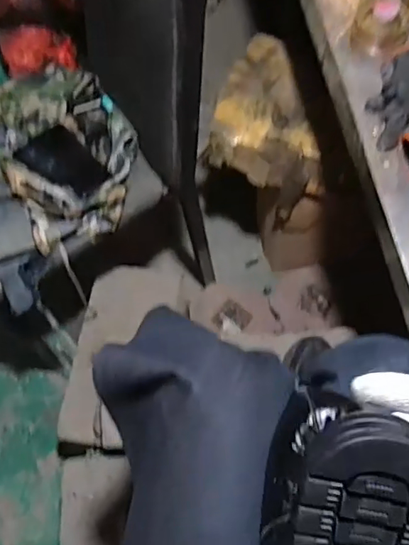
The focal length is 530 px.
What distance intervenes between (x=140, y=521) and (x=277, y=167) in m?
0.80

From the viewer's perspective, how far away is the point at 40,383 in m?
1.26

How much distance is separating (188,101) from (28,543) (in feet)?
3.14

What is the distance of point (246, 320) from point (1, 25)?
0.93 meters

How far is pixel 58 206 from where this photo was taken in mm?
924

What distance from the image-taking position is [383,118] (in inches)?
27.28

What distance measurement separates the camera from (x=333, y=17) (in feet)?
2.59

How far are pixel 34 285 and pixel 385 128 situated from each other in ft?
1.97

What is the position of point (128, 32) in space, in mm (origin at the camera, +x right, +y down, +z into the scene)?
(-125, -394, 905)

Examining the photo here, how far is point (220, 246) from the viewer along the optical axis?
1463 mm

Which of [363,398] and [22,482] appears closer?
[363,398]

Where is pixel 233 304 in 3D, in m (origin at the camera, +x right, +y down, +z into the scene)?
(0.072, 0.080, 1.304)

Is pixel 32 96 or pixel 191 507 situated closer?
pixel 191 507

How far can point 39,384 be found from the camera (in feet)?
4.14

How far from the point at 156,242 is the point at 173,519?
115.2 cm

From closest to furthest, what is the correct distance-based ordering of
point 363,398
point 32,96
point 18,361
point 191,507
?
point 363,398 < point 191,507 < point 32,96 < point 18,361

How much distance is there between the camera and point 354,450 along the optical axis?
291mm

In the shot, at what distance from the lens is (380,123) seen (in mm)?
706

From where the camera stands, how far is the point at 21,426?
4.043 feet

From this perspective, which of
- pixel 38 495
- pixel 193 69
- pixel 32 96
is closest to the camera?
pixel 193 69

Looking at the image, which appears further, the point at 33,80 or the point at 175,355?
the point at 33,80

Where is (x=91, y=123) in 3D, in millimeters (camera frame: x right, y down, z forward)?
(-208, -272, 1001)

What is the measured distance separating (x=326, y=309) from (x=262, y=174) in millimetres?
431
